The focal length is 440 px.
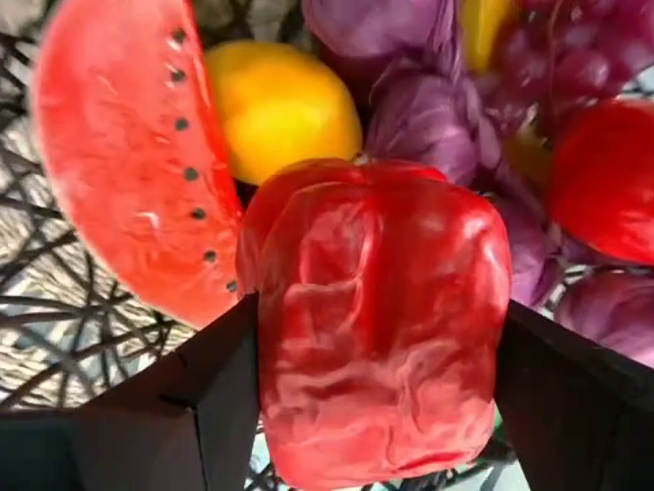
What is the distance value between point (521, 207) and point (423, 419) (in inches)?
4.15

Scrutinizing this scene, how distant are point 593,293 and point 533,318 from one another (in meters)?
0.09

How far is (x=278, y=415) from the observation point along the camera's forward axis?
0.306ft

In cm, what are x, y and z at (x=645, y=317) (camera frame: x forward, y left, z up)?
(14.7, -10.9, -2.5)

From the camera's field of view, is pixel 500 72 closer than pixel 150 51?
No

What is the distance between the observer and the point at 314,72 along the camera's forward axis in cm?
16.3

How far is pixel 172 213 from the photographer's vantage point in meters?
0.17

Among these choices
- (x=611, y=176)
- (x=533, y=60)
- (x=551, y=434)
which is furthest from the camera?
(x=533, y=60)

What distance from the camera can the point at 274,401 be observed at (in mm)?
92

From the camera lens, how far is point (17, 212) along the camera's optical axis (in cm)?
21.9

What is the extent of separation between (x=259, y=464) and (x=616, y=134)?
22.3 cm

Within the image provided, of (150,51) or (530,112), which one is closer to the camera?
(150,51)

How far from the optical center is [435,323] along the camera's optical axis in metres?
0.09

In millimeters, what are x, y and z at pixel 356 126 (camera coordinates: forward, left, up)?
(175, -12, 47)

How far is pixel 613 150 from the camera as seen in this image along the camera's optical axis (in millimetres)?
141

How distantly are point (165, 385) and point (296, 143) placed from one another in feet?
0.38

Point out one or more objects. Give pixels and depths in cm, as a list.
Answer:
- red pepper (653, 179): 13.2 cm
- watermelon slice (116, 152): 15.8 cm

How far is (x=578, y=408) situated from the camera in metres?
0.07
